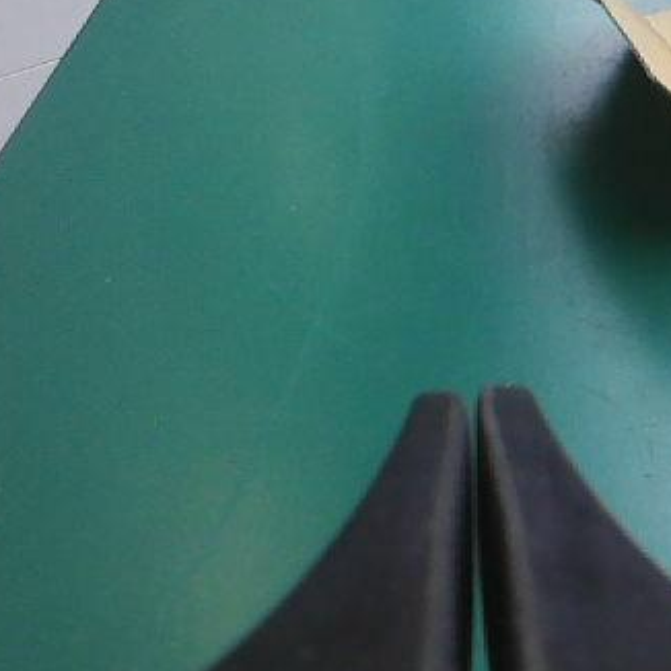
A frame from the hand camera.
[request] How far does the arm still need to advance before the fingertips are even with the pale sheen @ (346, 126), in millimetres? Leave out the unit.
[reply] 362
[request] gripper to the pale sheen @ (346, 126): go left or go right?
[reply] left
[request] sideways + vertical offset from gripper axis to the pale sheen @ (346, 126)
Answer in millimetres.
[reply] 52 to the left, then 67 down
